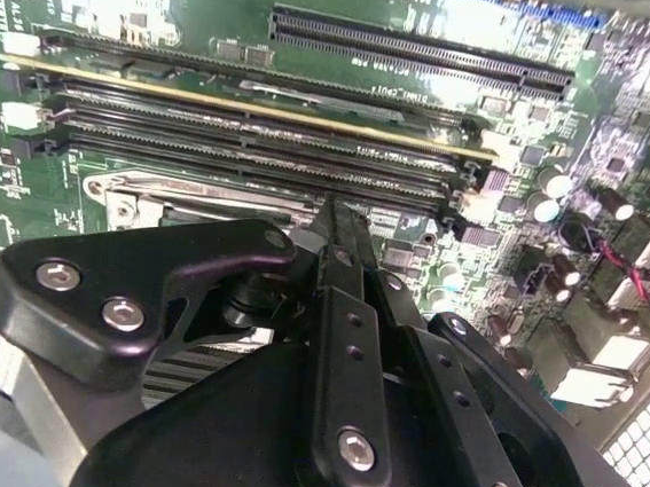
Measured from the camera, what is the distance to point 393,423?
0.266 ft

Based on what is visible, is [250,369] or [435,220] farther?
[435,220]

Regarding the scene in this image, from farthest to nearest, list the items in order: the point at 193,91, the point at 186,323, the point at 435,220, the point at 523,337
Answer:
the point at 523,337 → the point at 435,220 → the point at 193,91 → the point at 186,323

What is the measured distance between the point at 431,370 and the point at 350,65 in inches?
3.92

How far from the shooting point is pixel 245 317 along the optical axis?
0.349 feet

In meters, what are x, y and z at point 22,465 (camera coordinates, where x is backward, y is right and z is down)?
(-0.194, -0.135, 0.099)

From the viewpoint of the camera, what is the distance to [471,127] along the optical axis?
0.142 metres

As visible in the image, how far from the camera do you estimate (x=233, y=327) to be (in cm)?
10.6

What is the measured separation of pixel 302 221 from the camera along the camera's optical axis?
0.565 ft

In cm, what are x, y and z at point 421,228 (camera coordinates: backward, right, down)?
(-17.5, 3.7, -0.6)

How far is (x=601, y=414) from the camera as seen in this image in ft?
0.605

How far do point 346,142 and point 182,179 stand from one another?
61mm

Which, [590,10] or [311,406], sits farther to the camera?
[590,10]

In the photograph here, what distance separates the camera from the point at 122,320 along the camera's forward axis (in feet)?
0.222

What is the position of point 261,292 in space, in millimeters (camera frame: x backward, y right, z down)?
(-107, -15, 12)

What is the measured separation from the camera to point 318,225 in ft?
0.475

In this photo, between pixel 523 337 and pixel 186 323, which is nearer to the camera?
pixel 186 323

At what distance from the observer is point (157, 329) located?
2.76 inches

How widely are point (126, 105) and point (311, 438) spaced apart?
13.2 cm

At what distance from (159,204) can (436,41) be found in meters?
0.108

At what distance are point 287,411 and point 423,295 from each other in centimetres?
12.7

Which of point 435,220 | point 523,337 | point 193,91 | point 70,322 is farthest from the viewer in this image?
point 523,337

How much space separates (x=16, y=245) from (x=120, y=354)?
0.026 metres
